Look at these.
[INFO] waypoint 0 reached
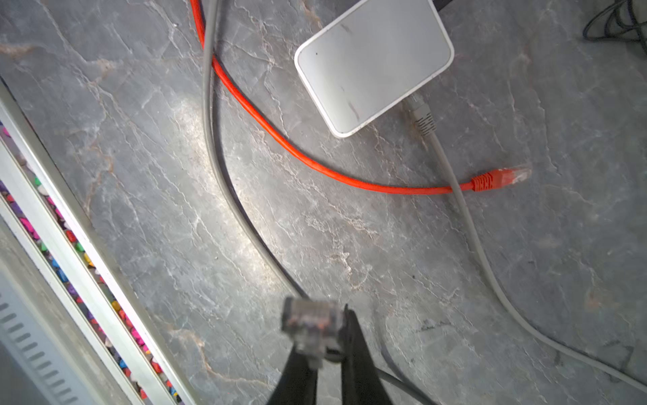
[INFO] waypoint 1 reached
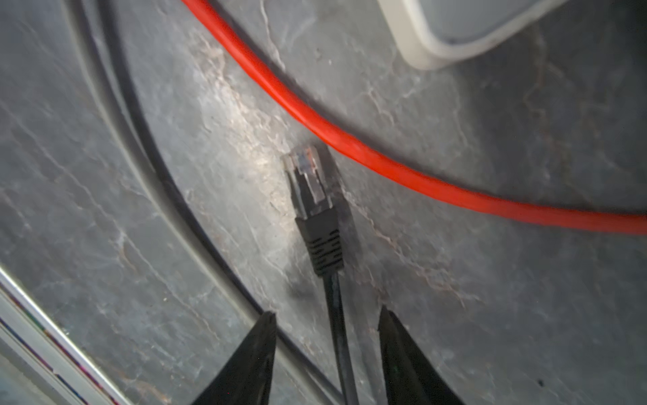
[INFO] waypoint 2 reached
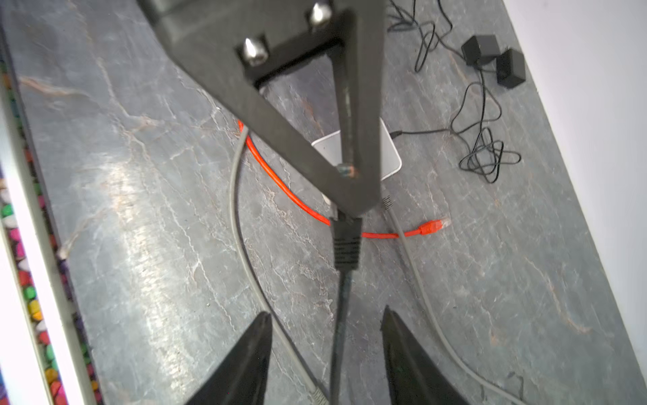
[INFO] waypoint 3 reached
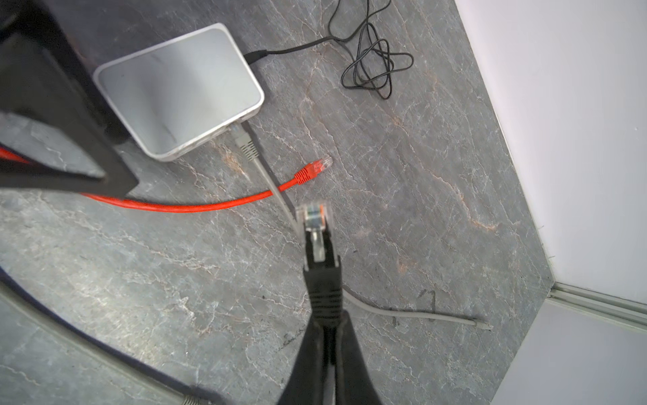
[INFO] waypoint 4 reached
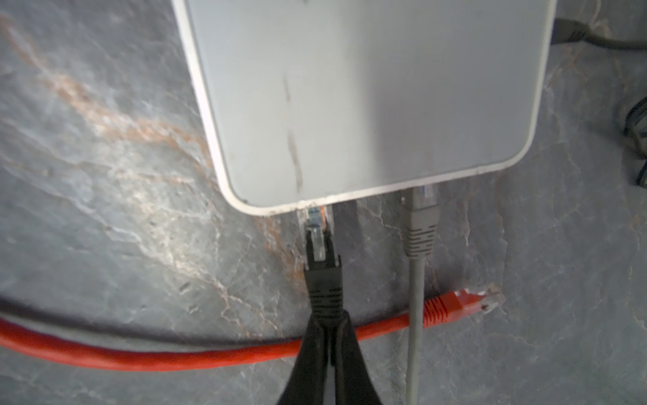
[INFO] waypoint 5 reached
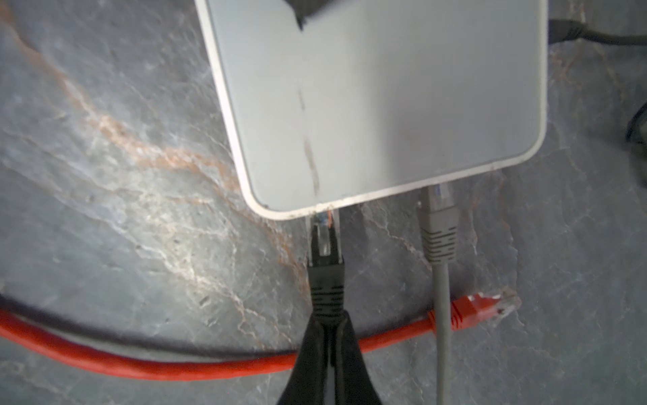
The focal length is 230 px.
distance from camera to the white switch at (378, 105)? Somewhere near 7.1 centimeters.
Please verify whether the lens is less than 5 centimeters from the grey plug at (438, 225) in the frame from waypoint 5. No.
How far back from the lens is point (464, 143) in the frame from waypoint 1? Its depth is about 7.5 centimeters.
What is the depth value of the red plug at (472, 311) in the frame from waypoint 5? Somewhere near 11.0 centimeters.
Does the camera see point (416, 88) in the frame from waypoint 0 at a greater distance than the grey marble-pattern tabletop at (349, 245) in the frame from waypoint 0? No.
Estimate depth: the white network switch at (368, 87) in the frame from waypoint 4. It's about 6.4 centimeters away.
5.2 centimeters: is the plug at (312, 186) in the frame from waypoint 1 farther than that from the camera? Yes.
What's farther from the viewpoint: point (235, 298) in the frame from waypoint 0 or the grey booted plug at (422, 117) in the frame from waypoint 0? Point (235, 298) in the frame from waypoint 0.
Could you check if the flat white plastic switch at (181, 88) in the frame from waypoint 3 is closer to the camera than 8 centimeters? No.
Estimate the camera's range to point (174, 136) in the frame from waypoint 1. I'd estimate 8.7 centimeters.
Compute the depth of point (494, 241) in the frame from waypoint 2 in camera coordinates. Approximately 33.9 centimeters.
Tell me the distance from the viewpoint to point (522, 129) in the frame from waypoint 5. It's about 8.0 centimeters away.
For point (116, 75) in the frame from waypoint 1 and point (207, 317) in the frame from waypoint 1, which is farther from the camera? Point (207, 317) in the frame from waypoint 1 is the more distant one.
